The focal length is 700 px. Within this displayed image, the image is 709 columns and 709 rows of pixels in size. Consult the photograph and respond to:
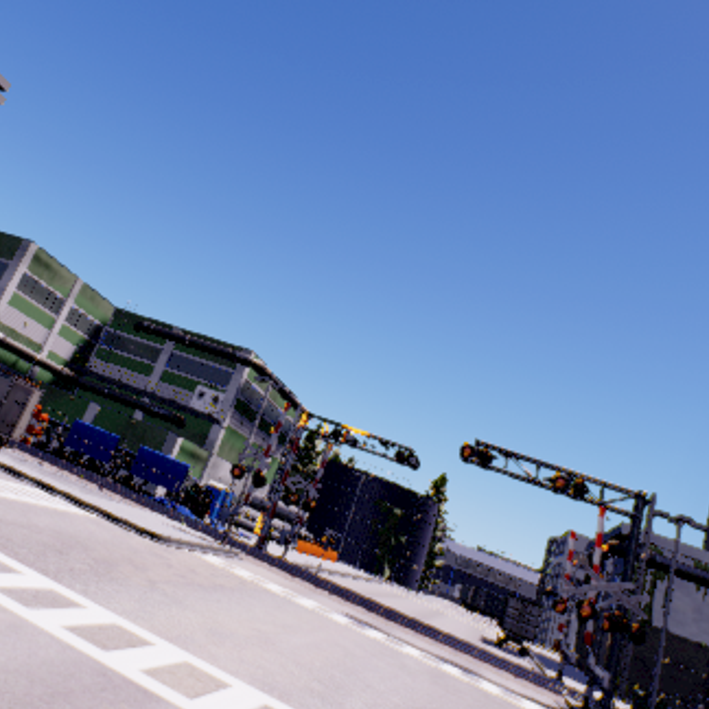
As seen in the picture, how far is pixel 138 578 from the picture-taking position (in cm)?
1772

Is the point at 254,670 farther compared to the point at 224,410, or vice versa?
the point at 224,410

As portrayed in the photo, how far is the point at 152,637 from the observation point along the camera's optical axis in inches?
493

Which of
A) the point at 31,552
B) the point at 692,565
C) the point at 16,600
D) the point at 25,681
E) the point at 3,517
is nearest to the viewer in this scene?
the point at 25,681

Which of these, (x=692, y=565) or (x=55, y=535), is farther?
(x=692, y=565)

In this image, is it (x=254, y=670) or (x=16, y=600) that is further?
(x=254, y=670)

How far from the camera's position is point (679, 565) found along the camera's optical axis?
54259mm

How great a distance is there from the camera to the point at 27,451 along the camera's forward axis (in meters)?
41.1

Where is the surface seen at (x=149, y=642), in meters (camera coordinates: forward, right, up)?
(12.16, -3.44, -4.55)

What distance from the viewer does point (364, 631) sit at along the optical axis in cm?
2821

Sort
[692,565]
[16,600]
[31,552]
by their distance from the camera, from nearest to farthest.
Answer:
1. [16,600]
2. [31,552]
3. [692,565]

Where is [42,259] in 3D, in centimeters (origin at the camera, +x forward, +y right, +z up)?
(5805, -2756, 835)

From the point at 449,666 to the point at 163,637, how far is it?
18509 mm

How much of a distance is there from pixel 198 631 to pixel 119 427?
4698 centimetres

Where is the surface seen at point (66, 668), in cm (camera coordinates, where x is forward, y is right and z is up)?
(903, -359, -373)

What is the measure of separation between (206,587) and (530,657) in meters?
44.2

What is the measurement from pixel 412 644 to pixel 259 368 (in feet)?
126

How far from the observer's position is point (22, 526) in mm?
17740

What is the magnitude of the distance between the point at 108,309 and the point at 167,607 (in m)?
59.1

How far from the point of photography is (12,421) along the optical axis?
34728 millimetres

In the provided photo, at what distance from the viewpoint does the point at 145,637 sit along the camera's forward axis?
12.3m

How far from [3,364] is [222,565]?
37.9 metres

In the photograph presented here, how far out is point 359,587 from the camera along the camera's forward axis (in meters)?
58.1
